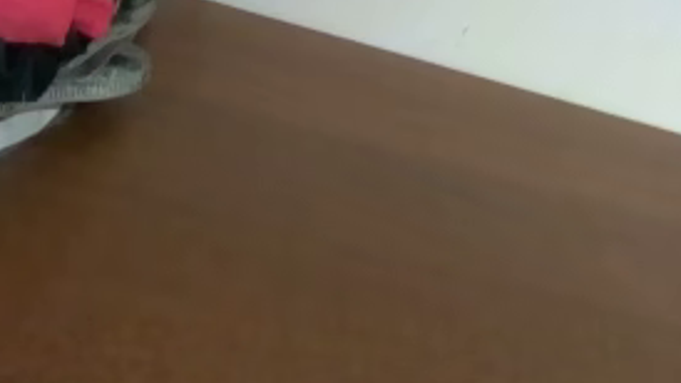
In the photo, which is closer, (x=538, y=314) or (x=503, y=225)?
(x=538, y=314)

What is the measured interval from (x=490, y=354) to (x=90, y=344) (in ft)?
0.59

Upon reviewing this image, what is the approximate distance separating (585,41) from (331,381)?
16.02 inches

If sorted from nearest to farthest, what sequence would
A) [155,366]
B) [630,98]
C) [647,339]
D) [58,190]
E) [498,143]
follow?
1. [155,366]
2. [58,190]
3. [647,339]
4. [498,143]
5. [630,98]

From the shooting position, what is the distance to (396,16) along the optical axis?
0.63m

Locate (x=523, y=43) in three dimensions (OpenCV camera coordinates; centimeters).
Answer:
(14.5, -11.8, 63.9)

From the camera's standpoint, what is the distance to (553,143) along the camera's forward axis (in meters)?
0.60

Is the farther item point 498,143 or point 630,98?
point 630,98

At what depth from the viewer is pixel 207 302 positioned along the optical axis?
35.7 centimetres

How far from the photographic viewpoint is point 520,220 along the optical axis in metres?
0.49

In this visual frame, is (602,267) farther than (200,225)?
Yes

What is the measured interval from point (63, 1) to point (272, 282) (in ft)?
0.55

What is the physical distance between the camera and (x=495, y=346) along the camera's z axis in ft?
1.29

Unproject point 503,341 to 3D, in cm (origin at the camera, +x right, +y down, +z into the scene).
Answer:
(7.8, 7.1, 39.6)

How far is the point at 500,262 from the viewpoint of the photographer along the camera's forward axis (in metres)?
0.45

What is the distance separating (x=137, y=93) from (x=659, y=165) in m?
0.39

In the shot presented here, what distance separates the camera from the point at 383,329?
1.240ft

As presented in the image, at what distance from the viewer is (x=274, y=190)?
44.1 centimetres

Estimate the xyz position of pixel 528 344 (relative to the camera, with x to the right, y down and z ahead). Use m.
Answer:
(0.091, 0.074, 0.401)

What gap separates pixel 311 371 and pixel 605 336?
0.17m

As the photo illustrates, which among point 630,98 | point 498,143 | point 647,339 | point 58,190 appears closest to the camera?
point 58,190

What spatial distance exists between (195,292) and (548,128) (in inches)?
13.71

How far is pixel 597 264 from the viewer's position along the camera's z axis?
478 millimetres
